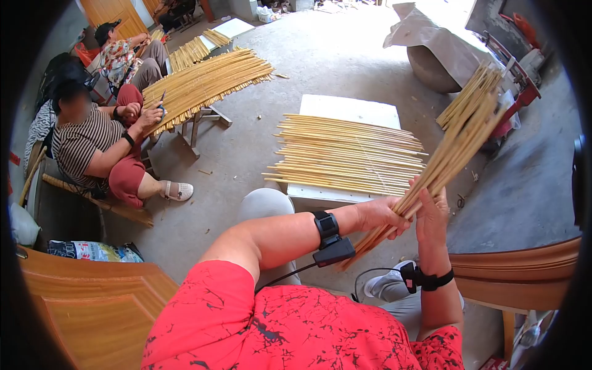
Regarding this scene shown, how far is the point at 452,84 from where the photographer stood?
0.778 metres

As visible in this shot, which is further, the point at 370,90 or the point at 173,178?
the point at 370,90

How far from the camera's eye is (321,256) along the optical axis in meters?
0.301

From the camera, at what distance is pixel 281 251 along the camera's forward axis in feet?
0.943

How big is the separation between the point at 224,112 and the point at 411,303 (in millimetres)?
1225

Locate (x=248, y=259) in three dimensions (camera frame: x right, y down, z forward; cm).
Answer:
(-7.2, 11.2, 25.7)

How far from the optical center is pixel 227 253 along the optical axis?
0.790 feet

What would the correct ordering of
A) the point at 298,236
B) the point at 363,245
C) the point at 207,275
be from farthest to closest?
the point at 363,245, the point at 298,236, the point at 207,275

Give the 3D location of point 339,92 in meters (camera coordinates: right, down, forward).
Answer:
(0.250, -0.534, 1.018)

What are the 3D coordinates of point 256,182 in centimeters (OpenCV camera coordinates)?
(-19.0, -0.2, 88.0)

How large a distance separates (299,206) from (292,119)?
16.26 inches

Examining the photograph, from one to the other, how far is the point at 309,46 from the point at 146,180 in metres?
1.403

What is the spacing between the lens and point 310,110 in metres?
0.699

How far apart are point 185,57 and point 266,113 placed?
2.915 ft

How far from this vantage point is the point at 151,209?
887 millimetres

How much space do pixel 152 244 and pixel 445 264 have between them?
4.042 ft

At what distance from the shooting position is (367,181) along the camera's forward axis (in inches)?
23.43

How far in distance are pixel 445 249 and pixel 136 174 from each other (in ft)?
3.050

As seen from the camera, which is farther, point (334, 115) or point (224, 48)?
point (224, 48)

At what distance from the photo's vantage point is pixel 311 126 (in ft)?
2.157

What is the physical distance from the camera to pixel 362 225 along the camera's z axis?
330mm

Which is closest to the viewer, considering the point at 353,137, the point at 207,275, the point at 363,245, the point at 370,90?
the point at 207,275

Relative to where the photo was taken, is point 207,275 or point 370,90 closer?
point 207,275
